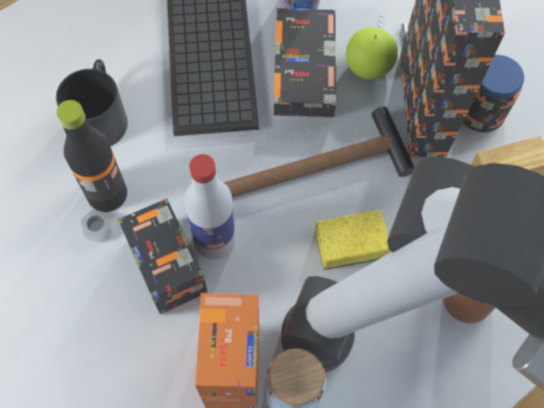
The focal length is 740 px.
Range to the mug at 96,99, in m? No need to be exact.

1.15m

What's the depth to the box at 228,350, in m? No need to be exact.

0.83m

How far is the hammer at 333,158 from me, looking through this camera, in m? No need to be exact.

1.09m

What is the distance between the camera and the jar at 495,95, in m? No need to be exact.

1.04m

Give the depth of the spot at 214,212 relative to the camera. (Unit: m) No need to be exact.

0.91m

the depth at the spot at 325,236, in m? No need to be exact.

1.02m

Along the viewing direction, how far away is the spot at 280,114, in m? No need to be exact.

1.14m

